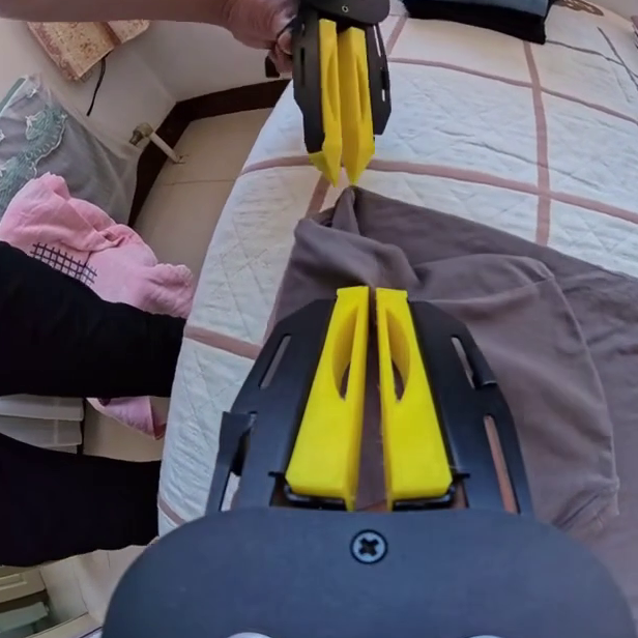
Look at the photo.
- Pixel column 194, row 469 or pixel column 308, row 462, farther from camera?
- pixel column 194, row 469
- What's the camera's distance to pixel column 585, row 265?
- 17 centimeters
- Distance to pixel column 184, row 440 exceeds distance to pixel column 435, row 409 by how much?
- 19 centimeters
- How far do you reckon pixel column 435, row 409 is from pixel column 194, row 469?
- 27 centimeters
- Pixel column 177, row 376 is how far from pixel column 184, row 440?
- 6 centimeters
